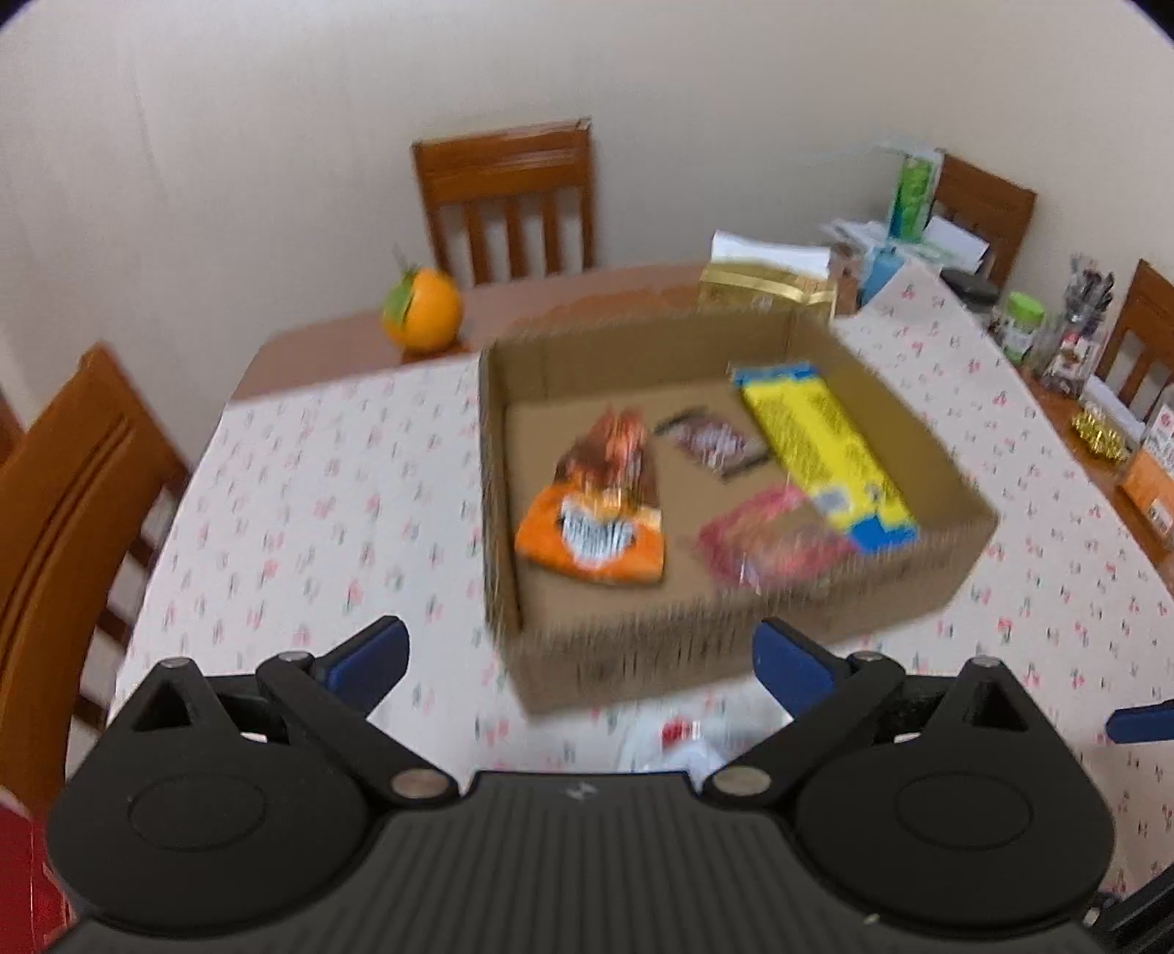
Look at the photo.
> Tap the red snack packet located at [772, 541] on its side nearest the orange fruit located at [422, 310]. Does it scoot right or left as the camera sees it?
right
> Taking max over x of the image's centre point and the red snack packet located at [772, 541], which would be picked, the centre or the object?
the object
